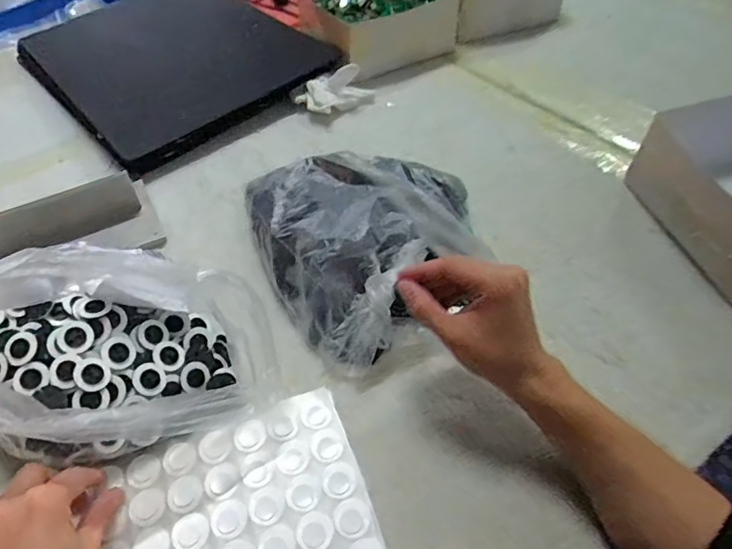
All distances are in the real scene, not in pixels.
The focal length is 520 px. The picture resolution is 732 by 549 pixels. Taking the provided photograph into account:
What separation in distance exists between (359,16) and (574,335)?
555 mm

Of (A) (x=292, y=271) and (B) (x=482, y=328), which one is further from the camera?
(A) (x=292, y=271)

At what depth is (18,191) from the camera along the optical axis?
670 millimetres

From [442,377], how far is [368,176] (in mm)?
236

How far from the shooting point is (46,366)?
1.283ft

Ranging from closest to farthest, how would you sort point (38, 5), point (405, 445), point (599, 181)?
1. point (405, 445)
2. point (599, 181)
3. point (38, 5)

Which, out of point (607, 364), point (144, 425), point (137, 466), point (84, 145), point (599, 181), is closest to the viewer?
point (144, 425)

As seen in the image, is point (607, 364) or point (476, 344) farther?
point (607, 364)

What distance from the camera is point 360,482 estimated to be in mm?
400

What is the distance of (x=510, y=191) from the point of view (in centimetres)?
77.0

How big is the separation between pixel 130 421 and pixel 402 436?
0.23 m

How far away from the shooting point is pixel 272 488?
394mm

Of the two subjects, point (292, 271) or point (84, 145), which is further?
point (84, 145)

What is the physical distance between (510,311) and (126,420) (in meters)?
0.29

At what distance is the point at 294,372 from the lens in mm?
499

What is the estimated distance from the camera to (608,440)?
1.312ft

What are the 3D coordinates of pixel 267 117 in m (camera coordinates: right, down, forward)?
(-0.145, -0.232, 0.754)

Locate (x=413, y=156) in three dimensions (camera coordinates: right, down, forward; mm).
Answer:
(62, -159, 708)

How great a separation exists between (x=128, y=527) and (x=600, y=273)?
522 millimetres

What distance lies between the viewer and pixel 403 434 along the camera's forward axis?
1.508ft

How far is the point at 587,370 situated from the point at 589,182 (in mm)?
278

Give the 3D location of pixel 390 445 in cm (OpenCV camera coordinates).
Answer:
(2.0, 14.9, 45.4)

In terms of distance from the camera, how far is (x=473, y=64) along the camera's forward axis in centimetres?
100.3
